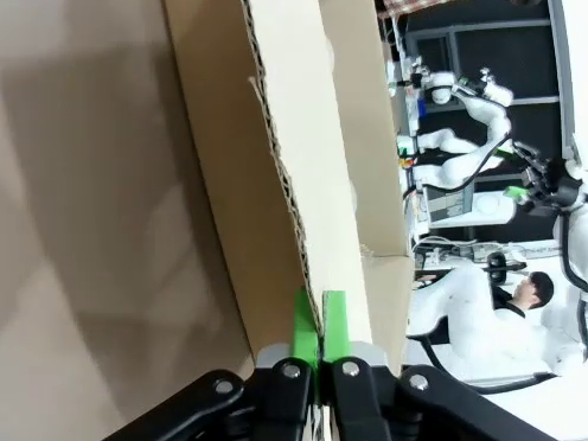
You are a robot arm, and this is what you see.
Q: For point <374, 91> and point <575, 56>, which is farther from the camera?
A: Point <575, 56>.
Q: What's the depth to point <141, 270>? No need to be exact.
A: About 214 millimetres.
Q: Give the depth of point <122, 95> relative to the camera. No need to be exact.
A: About 204 millimetres.
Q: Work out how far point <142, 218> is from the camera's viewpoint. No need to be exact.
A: About 218 millimetres.
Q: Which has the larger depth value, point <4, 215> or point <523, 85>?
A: Point <523, 85>.
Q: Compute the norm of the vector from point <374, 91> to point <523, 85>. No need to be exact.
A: About 4502 millimetres.
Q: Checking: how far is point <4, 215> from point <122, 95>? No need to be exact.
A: About 95 millimetres.
